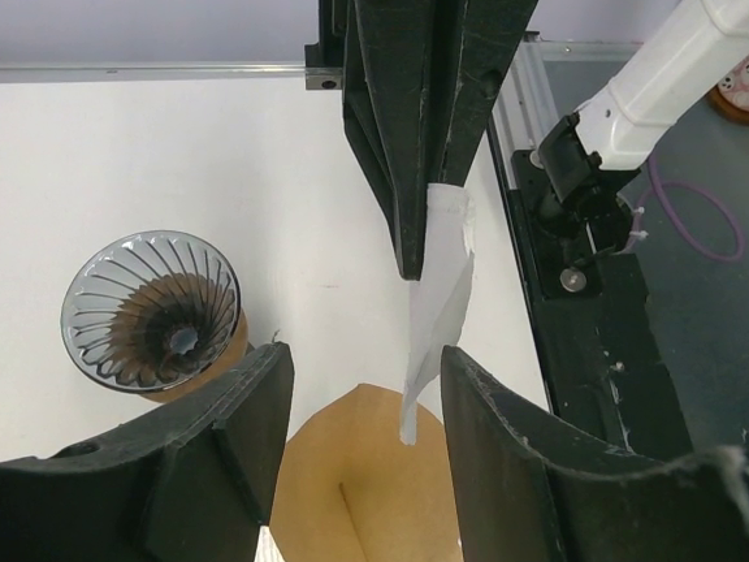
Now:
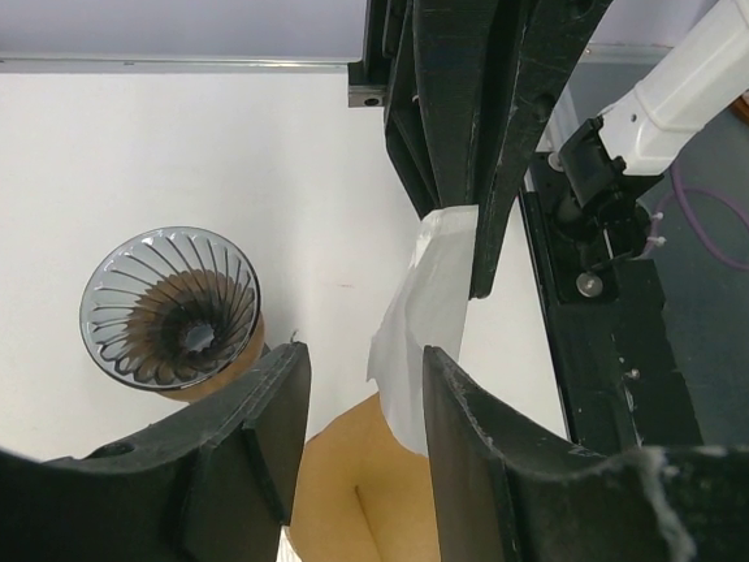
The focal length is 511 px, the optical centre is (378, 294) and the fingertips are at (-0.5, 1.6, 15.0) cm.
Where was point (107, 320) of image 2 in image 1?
[89, 325]
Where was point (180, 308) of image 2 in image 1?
[163, 312]
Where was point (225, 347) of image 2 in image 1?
[207, 349]
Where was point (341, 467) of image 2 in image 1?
[322, 464]
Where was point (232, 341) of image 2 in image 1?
[213, 342]
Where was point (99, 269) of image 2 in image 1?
[80, 275]
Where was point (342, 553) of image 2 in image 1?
[324, 548]
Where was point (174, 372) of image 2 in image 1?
[156, 374]
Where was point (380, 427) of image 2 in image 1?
[362, 423]
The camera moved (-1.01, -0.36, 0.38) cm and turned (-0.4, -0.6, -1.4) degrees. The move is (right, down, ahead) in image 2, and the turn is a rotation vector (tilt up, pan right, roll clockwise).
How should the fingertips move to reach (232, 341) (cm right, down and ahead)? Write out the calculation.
Match in image 1: (213, 342)
Lens distortion: small
Without the rotation = (213, 342) rotated by (0.4, 0.6, 1.4) degrees = (218, 334)
Parallax in x = 218 - 232 = -14 px
Pixels from centre = 218 - 378 = -160 px
Depth = (focal length * move right - pixels from centre * move ahead) / parallax = (511 * (-1.01) - (-160) * 0.38) / (-14) = (-516.11 - (-60.8)) / (-14) = -455.31 / (-14) = 32.5 cm
Right of the camera = (x - centre x) * depth / focal length = (232 - 378) * 32.5 / 511 = -9.3 cm
Down from the camera = (y - centre y) * depth / focal length = (341 - 294) * 32.5 / 511 = 3.0 cm
From the fingertips = (right, down, depth) - fingertips = (-9.3, 3.0, 32.5) - (-0.5, 1.6, 15.0) = (-8.8, 1.4, 17.5) cm
Between the fingers? no
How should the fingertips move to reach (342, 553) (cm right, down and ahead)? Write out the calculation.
Match in image 1: (324, 548)
Lens distortion: small
Without the rotation = (324, 548) rotated by (0.4, 0.6, 1.4) degrees = (323, 542)
Parallax in x = 323 - 342 = -19 px
Pixels from centre = 323 - 378 = -55 px
Depth = (focal length * move right - pixels from centre * move ahead) / parallax = (511 * (-1.01) - (-55) * 0.38) / (-19) = (-516.11 - (-20.9)) / (-19) = -495.21 / (-19) = 26.1 cm
Right of the camera = (x - centre x) * depth / focal length = (342 - 378) * 26.1 / 511 = -1.8 cm
Down from the camera = (y - centre y) * depth / focal length = (553 - 294) * 26.1 / 511 = 13.2 cm
From the fingertips = (right, down, depth) - fingertips = (-1.8, 13.2, 26.1) - (-0.5, 1.6, 15.0) = (-1.3, 11.6, 11.1) cm
Between the fingers? no
